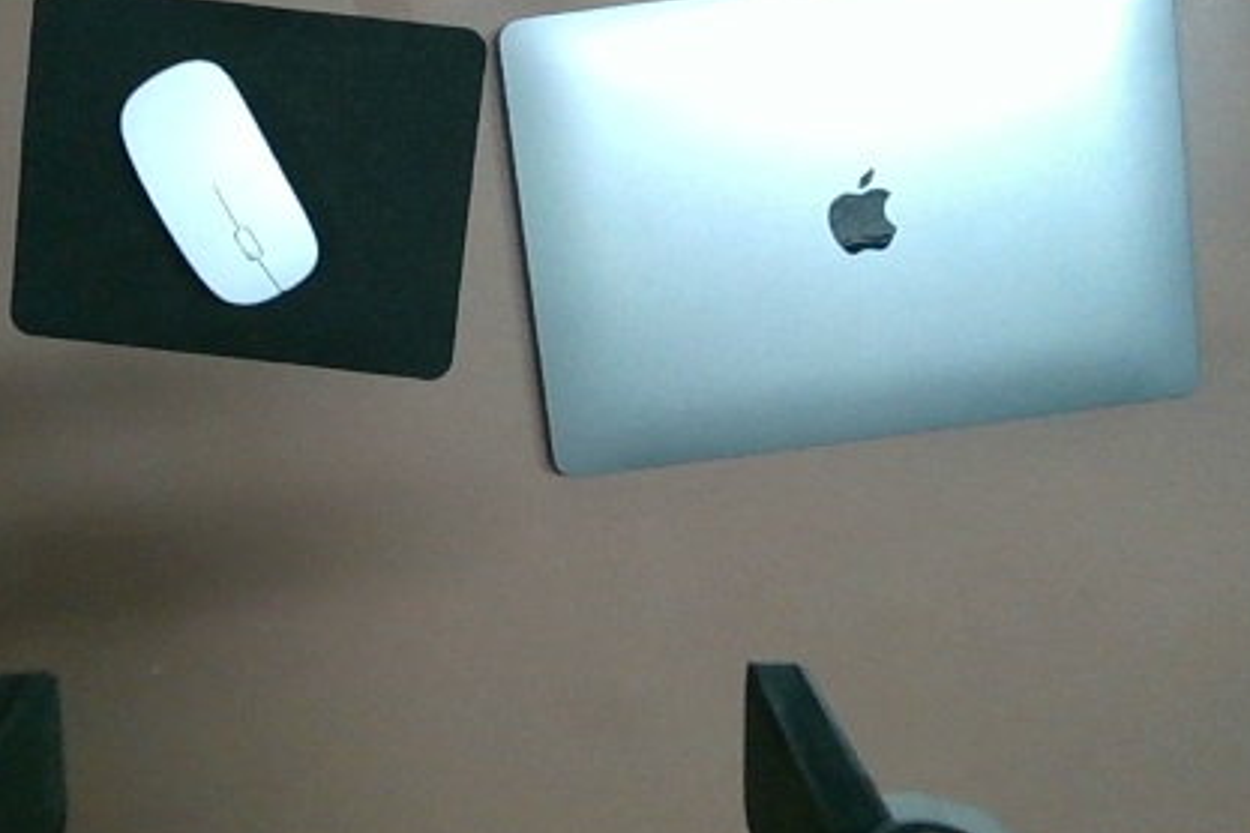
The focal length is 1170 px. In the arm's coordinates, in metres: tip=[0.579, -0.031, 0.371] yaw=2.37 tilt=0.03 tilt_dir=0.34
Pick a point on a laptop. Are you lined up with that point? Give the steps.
Laptop: at (876, 205)
Where the gripper would land: (471, 298)
Error right in the image ≈ 0.184 m
Error up in the image ≈ 0.038 m
Image right, in the arm's axes = (cos(yaw), sin(yaw)) = (cos(2.37), sin(2.37)) = (-0.717, 0.697)
Image up, in the arm's axes = (-sin(yaw), cos(yaw)) = (-0.697, -0.717)
Move = error right × image right + error up × image up = 0.184 × (-0.717, 0.697) + 0.038 × (-0.697, -0.717) = (-0.158, 0.101) m
Goal = tip + move = (0.579, -0.031) + (-0.158, 0.101) = (0.421, 0.070) m
Length of the move = √((-0.158)² + 0.101²) = 0.188 m
Lined up (within 0.02 m)? 0.188 ≥ 0.02, so no
